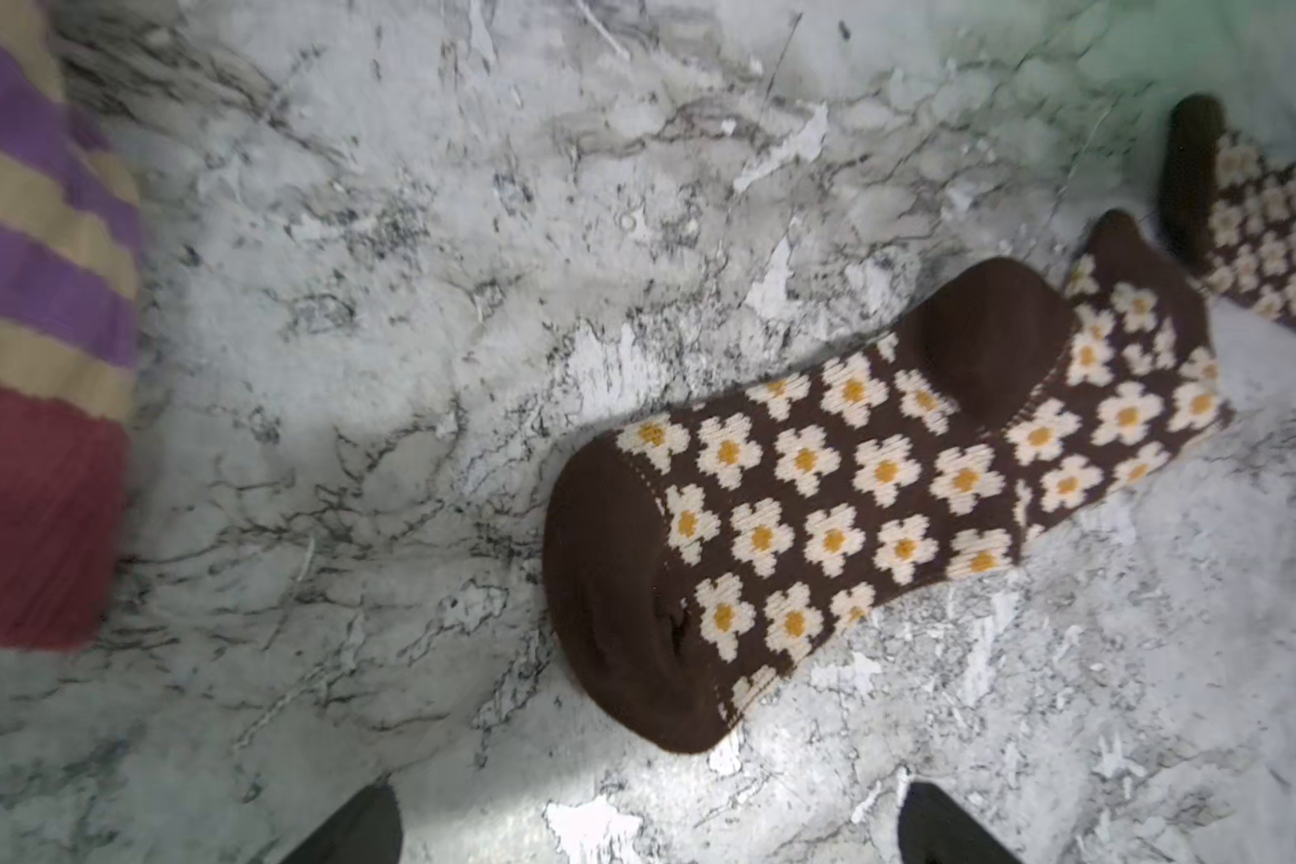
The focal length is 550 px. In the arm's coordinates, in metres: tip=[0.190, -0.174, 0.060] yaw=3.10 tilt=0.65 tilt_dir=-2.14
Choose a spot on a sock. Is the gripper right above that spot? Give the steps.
Sock: pixel (750, 516)
Going straight down, the gripper lands at: (570, 722)
Offset right in the picture ≈ 0.051 m
Offset up in the picture ≈ 0.050 m
Picture right, in the arm's axes = (cos(yaw), sin(yaw)) = (cos(3.10), sin(3.10)) = (-0.999, 0.042)
Picture up, in the arm's axes = (-sin(yaw), cos(yaw)) = (-0.042, -0.999)
Move = offset right · picture right + offset up · picture up = 0.051 · (-0.999, 0.042) + 0.050 · (-0.042, -0.999) = (-0.053, -0.048) m
Target = tip + move = (0.190, -0.174) + (-0.053, -0.048) = (0.137, -0.222) m
Distance to move = √((-0.053)² + (-0.048)²) = 0.072 m
Lined up (within 0.02 m)? 0.072 ≥ 0.02, so no
